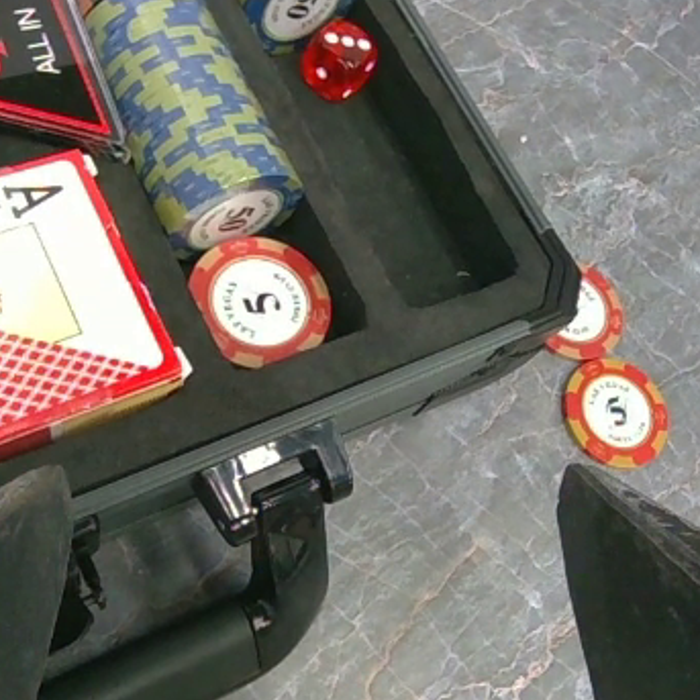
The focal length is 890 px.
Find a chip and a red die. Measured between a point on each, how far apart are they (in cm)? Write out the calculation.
Chip: pixel (615, 407), depth ≈ 30.7 cm
Red die: pixel (339, 60), depth ≈ 27.2 cm
Offset across the image ≈ 14.5 cm
Depth offset = 30.7 − 27.2 = 3.5 cm
Total distance = √(offset across the image² + depth offset²) = √(14.5² + 3.5²) = 14.9 cm
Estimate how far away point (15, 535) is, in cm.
12.1
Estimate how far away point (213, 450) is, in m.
0.208
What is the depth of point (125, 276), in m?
0.209
